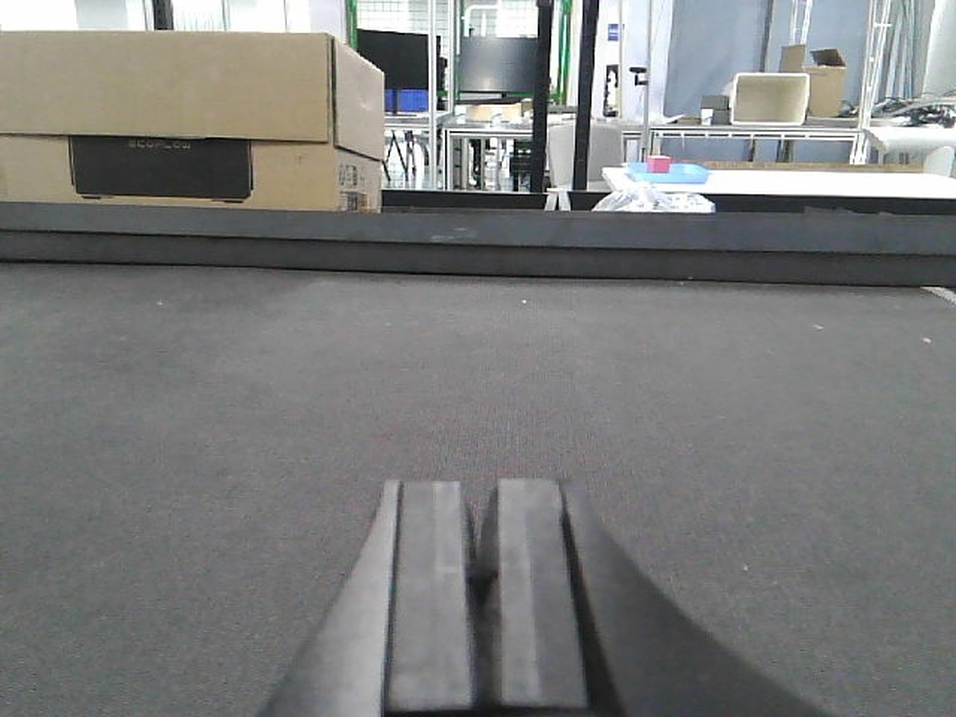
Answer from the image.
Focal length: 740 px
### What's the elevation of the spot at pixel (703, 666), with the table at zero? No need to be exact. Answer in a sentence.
Its height is 18 centimetres.

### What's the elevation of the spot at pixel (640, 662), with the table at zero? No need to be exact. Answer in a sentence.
Its height is 18 centimetres.

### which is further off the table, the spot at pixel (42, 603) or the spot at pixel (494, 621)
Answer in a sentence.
The spot at pixel (494, 621) is higher.

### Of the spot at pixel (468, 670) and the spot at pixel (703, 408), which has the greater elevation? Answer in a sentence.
The spot at pixel (468, 670) is higher.

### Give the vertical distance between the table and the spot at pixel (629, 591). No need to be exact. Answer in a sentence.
Its height is 18 centimetres.

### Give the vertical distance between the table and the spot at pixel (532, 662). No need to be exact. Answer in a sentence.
Its height is 18 centimetres.

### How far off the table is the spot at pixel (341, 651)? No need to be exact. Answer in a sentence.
Its height is 18 centimetres.

